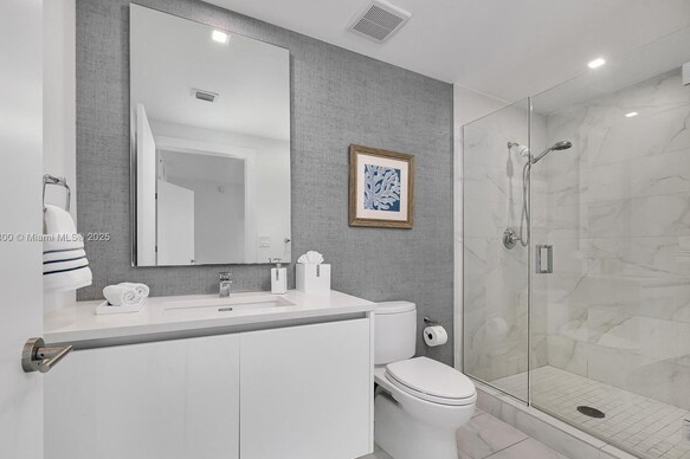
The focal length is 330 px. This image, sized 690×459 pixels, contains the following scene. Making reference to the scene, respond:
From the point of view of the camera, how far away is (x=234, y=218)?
1.68 metres

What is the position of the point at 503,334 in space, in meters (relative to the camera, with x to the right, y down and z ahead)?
(1.10, 0.73, 2.29)

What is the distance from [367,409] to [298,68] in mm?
1796

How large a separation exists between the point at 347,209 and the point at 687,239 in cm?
167

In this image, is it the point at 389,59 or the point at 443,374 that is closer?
the point at 443,374

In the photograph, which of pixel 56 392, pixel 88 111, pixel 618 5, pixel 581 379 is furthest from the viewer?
pixel 581 379

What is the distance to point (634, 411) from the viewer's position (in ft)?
5.74

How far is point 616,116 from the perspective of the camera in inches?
75.2

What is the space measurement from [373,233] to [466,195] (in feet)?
2.79

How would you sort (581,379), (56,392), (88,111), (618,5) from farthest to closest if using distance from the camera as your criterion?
(581,379) > (618,5) > (88,111) > (56,392)

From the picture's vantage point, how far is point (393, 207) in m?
2.17

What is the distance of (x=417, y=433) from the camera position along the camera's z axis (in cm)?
155

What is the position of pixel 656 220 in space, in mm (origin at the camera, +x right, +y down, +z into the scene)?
(1597, -43, 1733)

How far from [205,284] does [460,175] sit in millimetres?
1911

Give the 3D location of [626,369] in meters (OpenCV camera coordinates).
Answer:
(1.59, 0.79, 1.88)

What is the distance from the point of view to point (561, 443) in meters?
1.70

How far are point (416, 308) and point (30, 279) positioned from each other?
1.92 m

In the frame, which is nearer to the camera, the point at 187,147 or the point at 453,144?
the point at 187,147

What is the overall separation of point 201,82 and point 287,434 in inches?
63.8

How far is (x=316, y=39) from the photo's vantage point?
1.95 meters

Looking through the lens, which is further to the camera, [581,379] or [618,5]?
[581,379]

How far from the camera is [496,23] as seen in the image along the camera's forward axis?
6.02 feet

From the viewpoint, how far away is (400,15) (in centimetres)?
175
